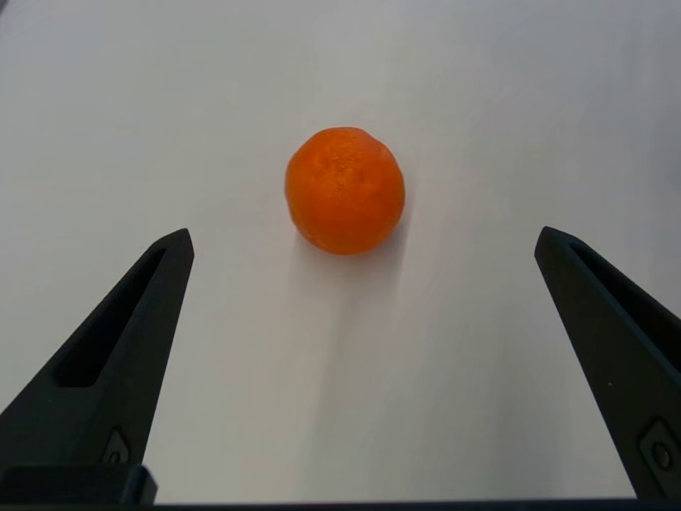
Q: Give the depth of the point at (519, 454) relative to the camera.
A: 26.7 cm.
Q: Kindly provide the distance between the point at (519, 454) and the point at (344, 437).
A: 10.4 cm.
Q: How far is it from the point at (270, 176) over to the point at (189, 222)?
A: 6.8 cm.
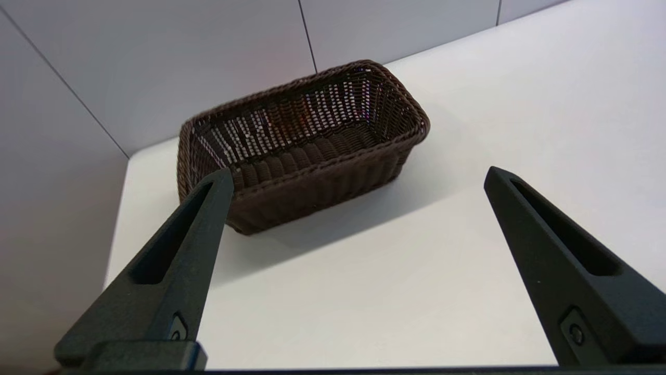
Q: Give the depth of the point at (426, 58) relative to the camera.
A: 67.6 cm.
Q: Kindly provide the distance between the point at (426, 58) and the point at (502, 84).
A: 17.3 cm.
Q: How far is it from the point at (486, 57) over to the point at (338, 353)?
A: 58.8 cm.
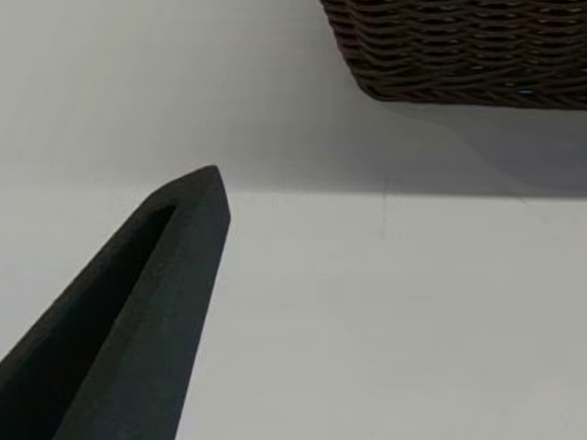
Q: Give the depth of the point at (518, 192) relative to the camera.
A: 30.6 cm.
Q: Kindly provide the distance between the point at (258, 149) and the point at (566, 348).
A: 14.5 cm.
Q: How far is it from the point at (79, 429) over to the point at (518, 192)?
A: 24.5 cm.
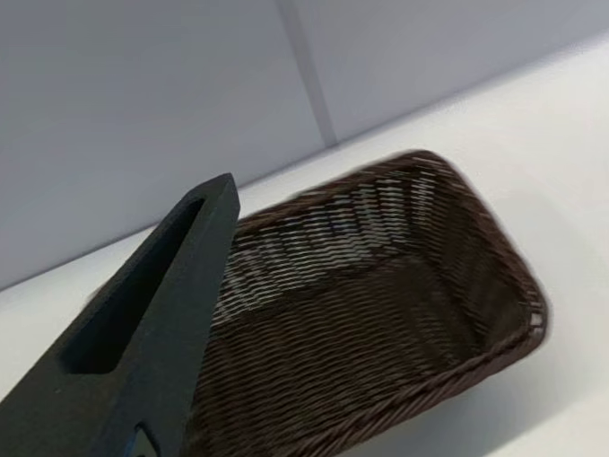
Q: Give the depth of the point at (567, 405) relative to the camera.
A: 41.0 cm.
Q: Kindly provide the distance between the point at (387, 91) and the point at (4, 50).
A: 34.2 cm.
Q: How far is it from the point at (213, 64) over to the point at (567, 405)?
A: 41.9 cm.
